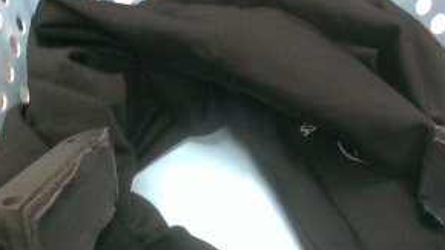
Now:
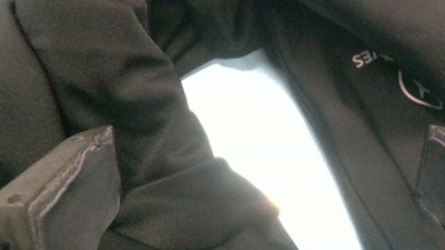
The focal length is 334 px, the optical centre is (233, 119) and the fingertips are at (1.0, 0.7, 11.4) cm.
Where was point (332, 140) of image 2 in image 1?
[285, 193]
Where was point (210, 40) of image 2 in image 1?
[183, 123]
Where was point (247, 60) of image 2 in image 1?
[214, 136]
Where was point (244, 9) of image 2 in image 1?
[208, 100]
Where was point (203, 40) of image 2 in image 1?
[177, 123]
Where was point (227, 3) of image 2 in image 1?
[194, 97]
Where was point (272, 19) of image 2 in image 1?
[231, 105]
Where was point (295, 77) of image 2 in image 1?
[253, 147]
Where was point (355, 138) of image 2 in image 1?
[304, 190]
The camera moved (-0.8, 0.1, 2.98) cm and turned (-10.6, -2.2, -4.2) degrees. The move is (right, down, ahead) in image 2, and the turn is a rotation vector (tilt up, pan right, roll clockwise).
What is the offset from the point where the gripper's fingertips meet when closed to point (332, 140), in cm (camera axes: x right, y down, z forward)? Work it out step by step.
In image 1: (285, 193)
Lens distortion: small
Corrected for the turn = (285, 193) rotated by (10.6, 2.2, 4.2) degrees = (294, 134)
Disparity in x = 294 − 332 = -38 px
Pixels from centre = 294 − 233 = 61 px
Depth = (focal length × move right − pixels from centre × move ahead) / disparity = (334 × (-0.8) − 61 × 2.98) / (-38) = (-267.2 − 181.78) / (-38) = -448.98 / (-38) = 11.8 cm
Right of the camera = (x − centre x) × depth / focal length = (332 − 233) × 11.8 / 334 = 3.5 cm
Down from the camera = (y − centre y) × depth / focal length = (140 − 119) × 11.8 / 334 = 0.7 cm
From the fingertips = (right, down, depth) − fingertips = (3.5, 0.7, 11.8) − (1.0, 0.7, 11.4) = (2.5, 0.0, 0.4) cm
Between the fingers? maybe
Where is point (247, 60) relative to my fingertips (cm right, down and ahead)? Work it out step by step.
In image 1: (214, 136)
Lens distortion: small
Corrected for the turn = (214, 136) rotated by (10.6, 2.2, 4.2) degrees = (228, 73)
Disparity in x = 228 − 247 = -19 px
Pixels from centre = 228 − 233 = -5 px
Depth = (focal length × move right − pixels from centre × move ahead) / disparity = (334 × (-0.8) − (-5) × 2.98) / (-19) = (-267.2 − (-14.9)) / (-19) = -252.3 / (-19) = 13.3 cm
Right of the camera = (x − centre x) × depth / focal length = (247 − 233) × 13.3 / 334 = 0.6 cm
Down from the camera = (y − centre y) × depth / focal length = (60 − 119) × 13.3 / 334 = -2.3 cm
From the fingertips = (right, down, depth) − fingertips = (0.6, -2.3, 13.3) − (1.0, 0.7, 11.4) = (-0.4, -3.0, 1.9) cm
Between the fingers? no
